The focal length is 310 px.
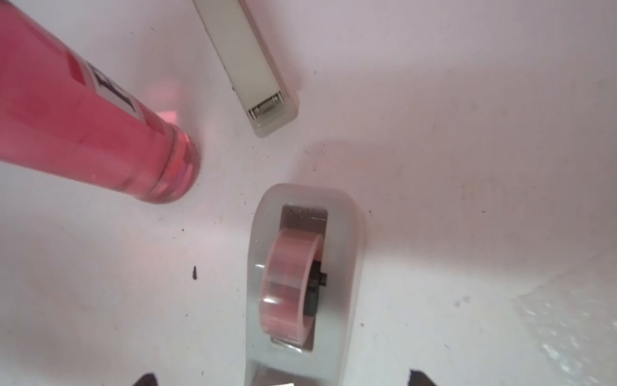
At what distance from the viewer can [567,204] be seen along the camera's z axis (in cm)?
18.3

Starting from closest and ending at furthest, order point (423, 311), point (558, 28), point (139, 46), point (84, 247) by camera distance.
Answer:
point (423, 311)
point (558, 28)
point (84, 247)
point (139, 46)

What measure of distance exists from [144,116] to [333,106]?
0.386 feet

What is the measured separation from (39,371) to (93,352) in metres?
0.05

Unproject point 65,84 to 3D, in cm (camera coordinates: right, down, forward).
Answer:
(-10.1, -4.2, 12.5)

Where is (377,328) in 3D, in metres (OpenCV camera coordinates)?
(0.040, 0.075, 0.185)

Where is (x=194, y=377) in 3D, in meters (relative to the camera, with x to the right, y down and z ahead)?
(-0.076, 0.113, 0.195)

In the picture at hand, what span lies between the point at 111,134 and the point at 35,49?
0.04m

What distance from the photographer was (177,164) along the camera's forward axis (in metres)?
0.20

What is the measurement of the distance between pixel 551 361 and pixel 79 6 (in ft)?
1.37

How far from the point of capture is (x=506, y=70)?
0.666 feet

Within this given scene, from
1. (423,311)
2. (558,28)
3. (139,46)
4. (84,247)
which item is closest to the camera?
(423,311)

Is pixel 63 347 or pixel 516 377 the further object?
pixel 63 347

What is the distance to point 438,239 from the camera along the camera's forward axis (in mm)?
189

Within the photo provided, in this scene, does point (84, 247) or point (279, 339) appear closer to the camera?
point (279, 339)

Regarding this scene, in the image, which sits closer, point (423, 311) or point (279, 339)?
point (279, 339)

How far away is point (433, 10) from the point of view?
0.716 feet

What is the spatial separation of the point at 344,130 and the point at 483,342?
0.14m

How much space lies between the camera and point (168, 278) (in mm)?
210

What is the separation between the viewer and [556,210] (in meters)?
0.18

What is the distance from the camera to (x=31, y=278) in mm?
228

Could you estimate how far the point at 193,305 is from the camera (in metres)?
0.20

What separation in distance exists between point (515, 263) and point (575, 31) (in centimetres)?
13.3
